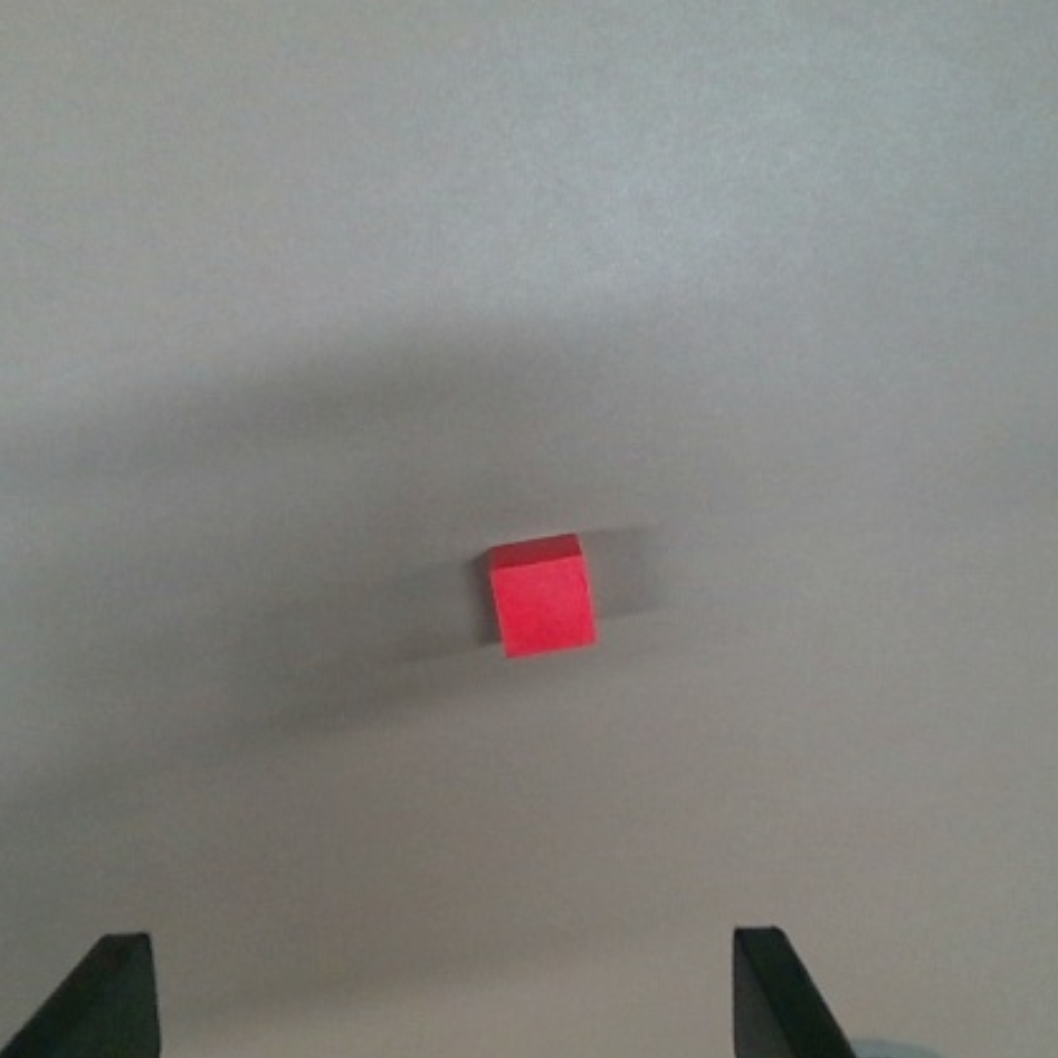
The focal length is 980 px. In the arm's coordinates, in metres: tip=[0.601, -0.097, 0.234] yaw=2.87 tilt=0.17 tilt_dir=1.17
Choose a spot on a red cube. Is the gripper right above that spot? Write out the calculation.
Red cube: pixel (537, 575)
Where the gripper would land: (489, 595)
Gap right in the image ≈ 0.019 m
Gap up in the image ≈ 0.007 m
Image right, in the arm's axes = (cos(yaw), sin(yaw)) = (cos(2.87), sin(2.87)) = (-0.963, 0.268)
Image up, in the arm's axes = (-sin(yaw), cos(yaw)) = (-0.268, -0.963)
Move = gap right × image right + gap up × image up = 0.019 × (-0.963, 0.268) + 0.007 × (-0.268, -0.963) = (-0.020, -0.002) m
New position = tip + move = (0.601, -0.097) + (-0.020, -0.002) = (0.581, -0.099) m
Length of the move = √((-0.020)² + (-0.002)²) = 0.02010 m
Lined up (within 0.02 m)? 0.02010 ≥ 0.02, so no
